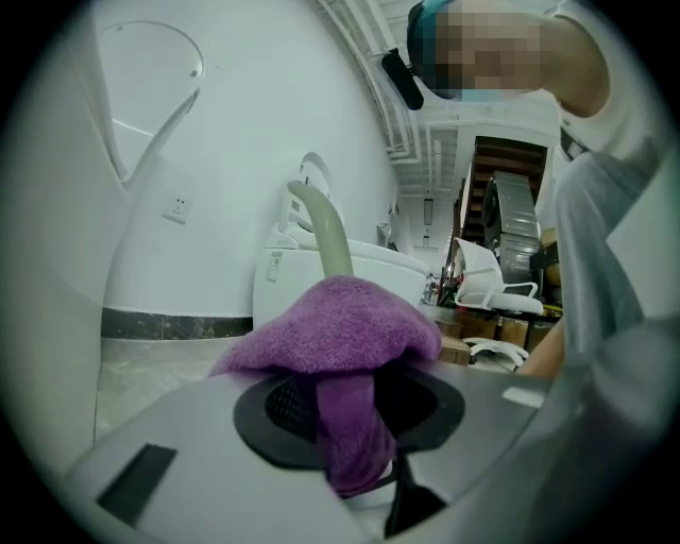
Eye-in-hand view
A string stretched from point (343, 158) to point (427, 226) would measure 398 cm.
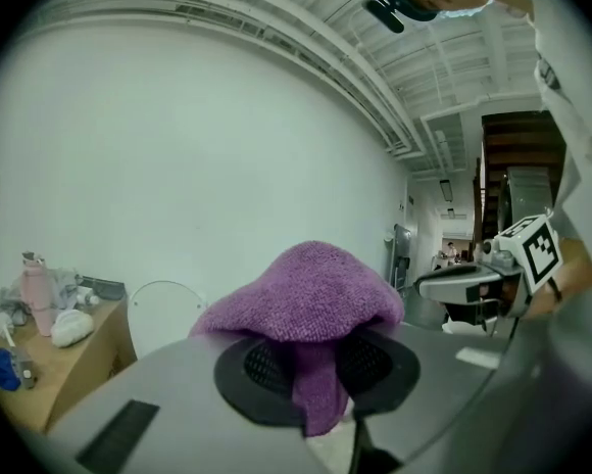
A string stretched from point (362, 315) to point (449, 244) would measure 656 cm.
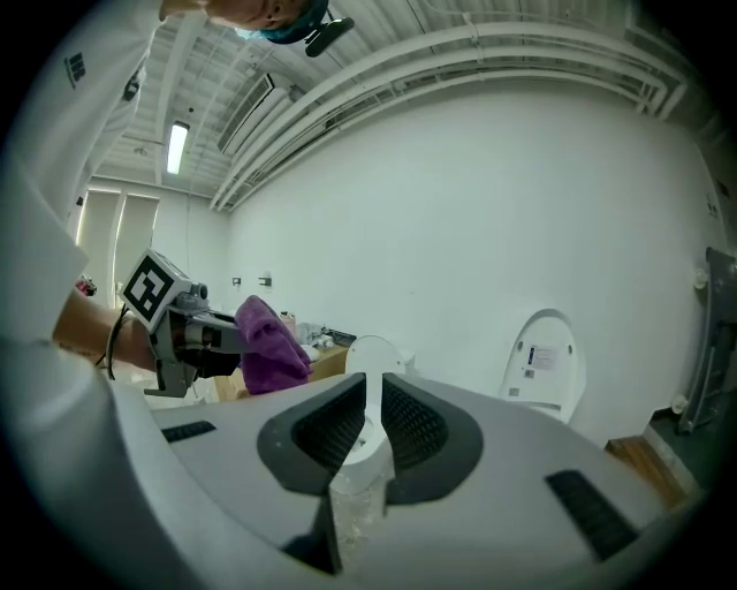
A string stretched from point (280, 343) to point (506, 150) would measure 134 cm.
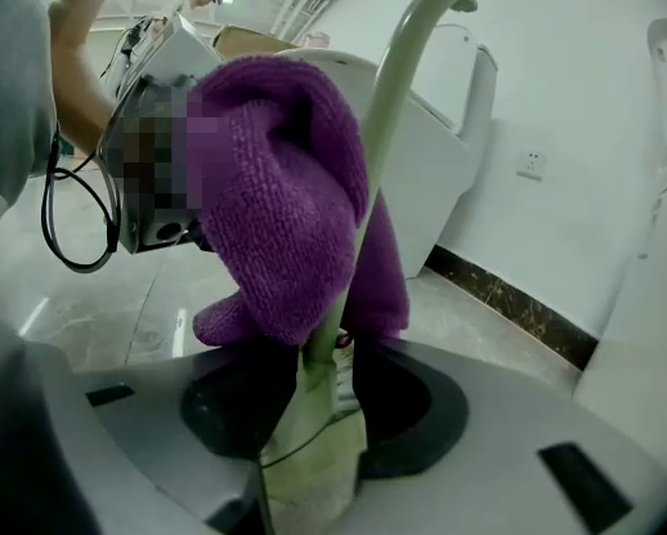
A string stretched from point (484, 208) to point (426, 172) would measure 34 cm.
